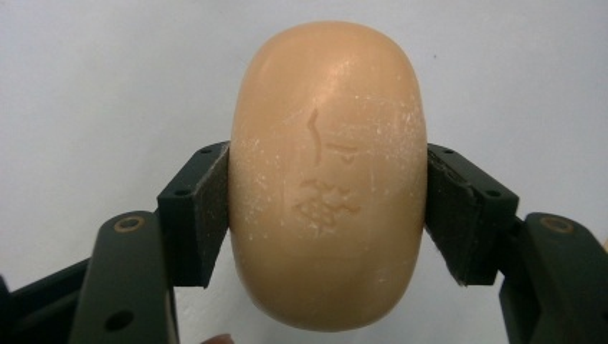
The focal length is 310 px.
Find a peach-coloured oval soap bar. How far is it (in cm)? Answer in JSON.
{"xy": [327, 168], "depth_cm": 7.3}
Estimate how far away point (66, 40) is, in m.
0.173
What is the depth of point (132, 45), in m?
0.174
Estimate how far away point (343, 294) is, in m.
0.078
